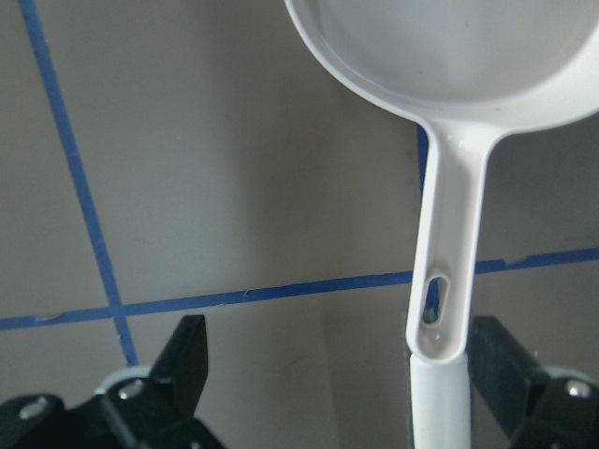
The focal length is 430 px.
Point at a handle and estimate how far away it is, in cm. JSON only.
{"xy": [460, 147], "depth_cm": 23.4}
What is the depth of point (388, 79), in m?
0.273
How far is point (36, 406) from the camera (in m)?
0.093
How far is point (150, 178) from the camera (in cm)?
28.8
